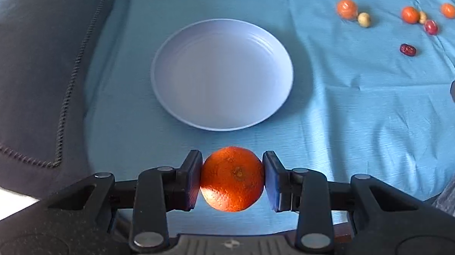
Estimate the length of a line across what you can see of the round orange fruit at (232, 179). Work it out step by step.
Physical size ≈ 3.3 cm
Opposite edges: (229, 212), (236, 146)
Size in pixels = √((236 − 229)² + (212 − 146)²) = 66 px
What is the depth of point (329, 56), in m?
0.441
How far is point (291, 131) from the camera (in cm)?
37.1
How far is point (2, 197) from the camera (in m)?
0.222
